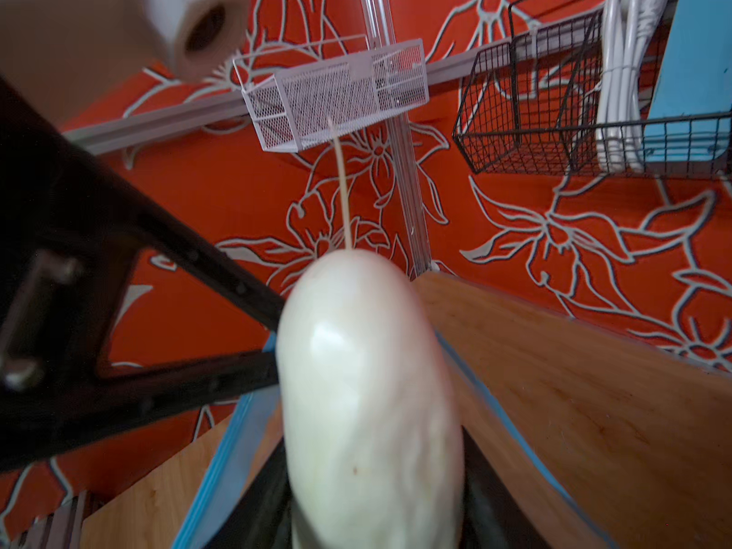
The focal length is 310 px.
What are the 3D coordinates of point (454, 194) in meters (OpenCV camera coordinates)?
(0.185, -0.156, 0.627)

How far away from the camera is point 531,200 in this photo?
501 mm

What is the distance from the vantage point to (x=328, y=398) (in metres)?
0.063

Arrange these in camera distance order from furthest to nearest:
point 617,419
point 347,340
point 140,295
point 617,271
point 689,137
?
point 140,295
point 617,271
point 617,419
point 689,137
point 347,340

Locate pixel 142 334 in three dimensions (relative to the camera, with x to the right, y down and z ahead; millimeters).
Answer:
(-342, 85, 488)

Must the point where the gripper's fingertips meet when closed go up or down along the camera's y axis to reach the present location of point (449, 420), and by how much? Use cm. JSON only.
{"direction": "up", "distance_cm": 1.8}

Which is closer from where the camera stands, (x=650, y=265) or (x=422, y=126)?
(x=650, y=265)

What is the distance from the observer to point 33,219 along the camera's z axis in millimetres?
64

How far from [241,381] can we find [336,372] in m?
0.044

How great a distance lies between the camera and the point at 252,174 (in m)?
0.522

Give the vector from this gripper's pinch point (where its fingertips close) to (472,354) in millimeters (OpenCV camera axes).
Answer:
(173, 74, 405)

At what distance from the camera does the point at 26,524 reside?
0.463 metres

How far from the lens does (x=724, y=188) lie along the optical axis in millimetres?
318

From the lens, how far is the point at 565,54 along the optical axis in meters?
0.366

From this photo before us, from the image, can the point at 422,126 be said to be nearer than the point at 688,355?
No

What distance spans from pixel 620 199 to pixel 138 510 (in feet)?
2.502

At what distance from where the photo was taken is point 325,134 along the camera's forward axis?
16.37 inches

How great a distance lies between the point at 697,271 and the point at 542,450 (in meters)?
0.285

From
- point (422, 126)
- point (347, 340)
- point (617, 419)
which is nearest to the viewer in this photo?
point (347, 340)

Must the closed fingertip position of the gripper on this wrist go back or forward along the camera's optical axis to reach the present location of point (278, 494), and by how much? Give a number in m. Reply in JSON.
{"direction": "back", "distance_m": 0.024}

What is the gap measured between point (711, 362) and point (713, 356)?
0.011m

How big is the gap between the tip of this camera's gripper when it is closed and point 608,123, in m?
0.281

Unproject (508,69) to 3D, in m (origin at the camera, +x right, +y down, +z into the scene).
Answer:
(0.199, -0.266, 0.411)

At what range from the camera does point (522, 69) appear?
0.414 metres

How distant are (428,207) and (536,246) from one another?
256 mm

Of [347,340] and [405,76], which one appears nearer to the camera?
[347,340]

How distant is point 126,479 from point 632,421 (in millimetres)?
734
